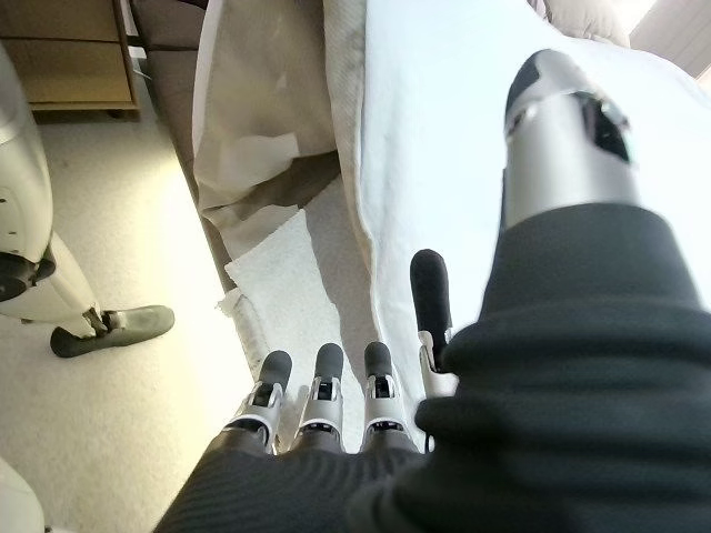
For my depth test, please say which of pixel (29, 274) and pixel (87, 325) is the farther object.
Pixel (87, 325) is deeper.
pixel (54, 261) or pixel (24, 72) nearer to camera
Pixel (54, 261) is the nearer one.
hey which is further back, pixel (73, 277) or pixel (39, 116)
Pixel (39, 116).
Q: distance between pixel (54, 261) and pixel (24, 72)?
Roughly 656 millimetres.
